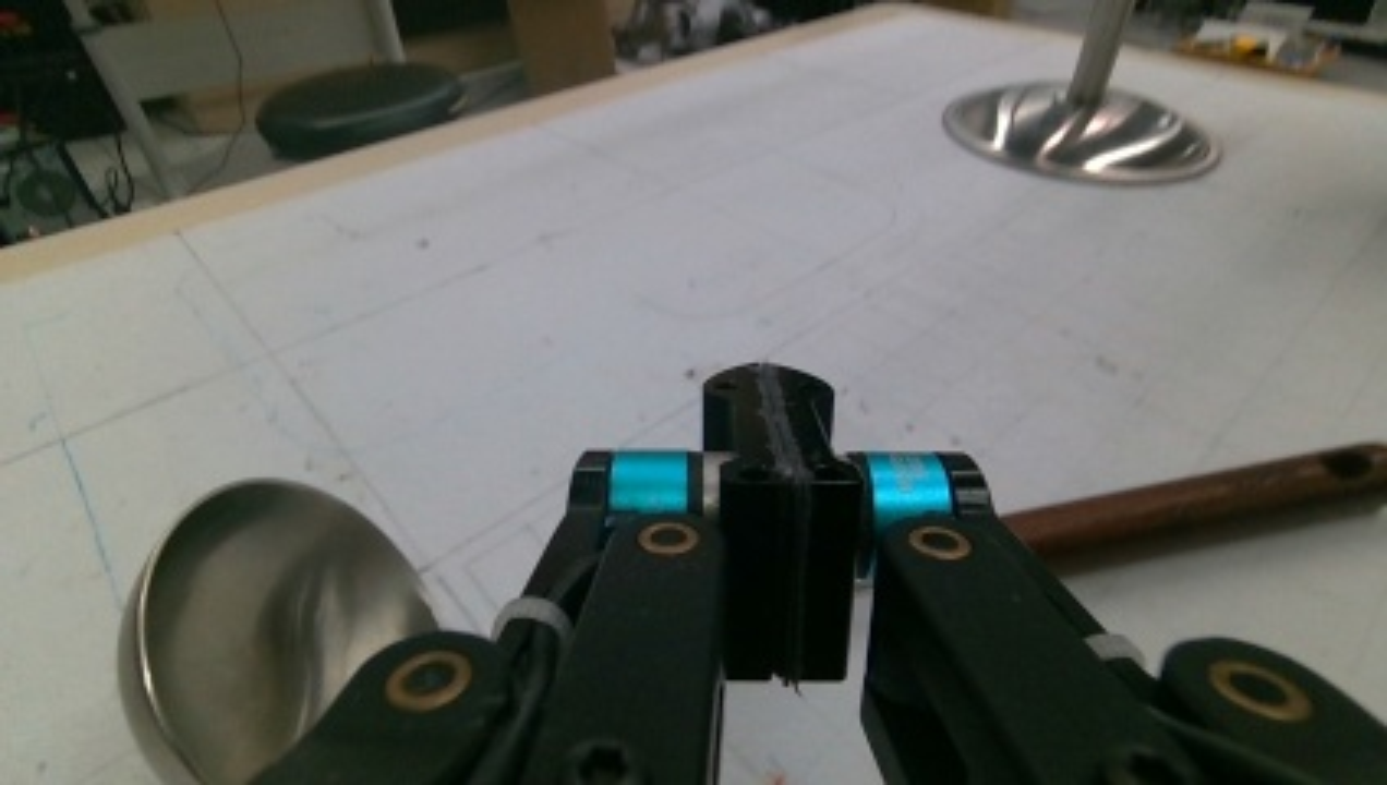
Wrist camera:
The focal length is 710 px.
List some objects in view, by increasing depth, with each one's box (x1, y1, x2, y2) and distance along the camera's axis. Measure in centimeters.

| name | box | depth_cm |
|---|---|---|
| round metal stand | [945, 0, 1220, 183] | 39.4 |
| black stool | [255, 62, 465, 160] | 103.2 |

